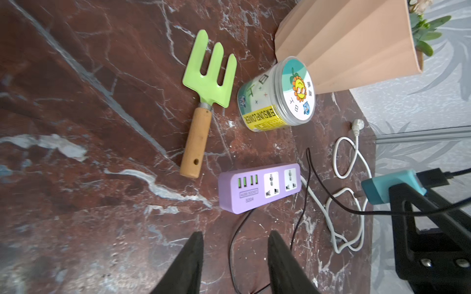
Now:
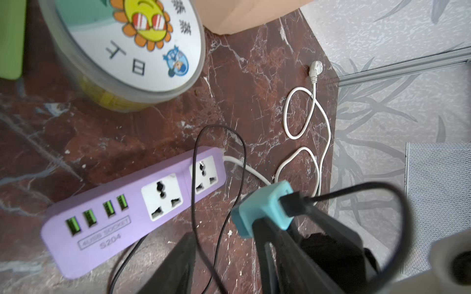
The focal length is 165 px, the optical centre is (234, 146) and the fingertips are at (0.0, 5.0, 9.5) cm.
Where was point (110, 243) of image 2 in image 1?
[249, 201]
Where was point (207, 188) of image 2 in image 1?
[291, 189]
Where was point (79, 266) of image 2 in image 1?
[238, 206]
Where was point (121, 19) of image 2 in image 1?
[294, 89]
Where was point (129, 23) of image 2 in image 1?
[295, 90]
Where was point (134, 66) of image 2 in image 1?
[295, 107]
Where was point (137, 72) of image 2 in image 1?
[296, 110]
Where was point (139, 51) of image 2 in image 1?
[297, 101]
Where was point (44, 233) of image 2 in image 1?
[231, 181]
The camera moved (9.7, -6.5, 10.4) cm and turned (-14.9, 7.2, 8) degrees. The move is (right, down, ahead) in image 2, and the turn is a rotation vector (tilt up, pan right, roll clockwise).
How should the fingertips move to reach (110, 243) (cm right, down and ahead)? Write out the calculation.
Match in image 1: (249, 201)
Lens distortion: small
Corrected for the turn = (249, 201) rotated by (14.9, -7.2, -8) degrees = (232, 155)
Disparity in x = 232 - 110 = 122 px
Pixels from centre = 232 - 234 = -2 px
Depth = (focal length × move right - pixels from centre × move ahead) / disparity = (165 × 9.7 - (-2) × 10.4) / 122 = (1600.5 - (-20.8)) / 122 = 1621.3 / 122 = 13.3 cm
Right of the camera ≈ -10.0 cm
Down from the camera ≈ 7.3 cm
Offset = (right, down, depth) - fingertips = (-10.0, 7.3, 13.3) - (0.0, 5.0, 9.5) = (-10.0, 2.3, 3.8) cm
Would closing now pinch that exact spot? no
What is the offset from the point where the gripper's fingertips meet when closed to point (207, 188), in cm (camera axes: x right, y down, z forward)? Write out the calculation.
Match in image 1: (291, 189)
Lens distortion: small
Corrected for the turn = (291, 189) rotated by (14.9, -7.2, -8) degrees = (270, 138)
Disparity in x = 270 - 207 = 63 px
Pixels from centre = 270 - 234 = 36 px
Depth = (focal length × move right - pixels from centre × move ahead) / disparity = (165 × 9.7 - 36 × 10.4) / 63 = (1600.5 - 374.4) / 63 = 1226.1 / 63 = 19.5 cm
Right of the camera ≈ -3.2 cm
Down from the camera ≈ 4.6 cm
Offset = (right, down, depth) - fingertips = (-3.2, 4.6, 19.5) - (0.0, 5.0, 9.5) = (-3.2, -0.4, 10.0) cm
Would closing now pinch that exact spot? no
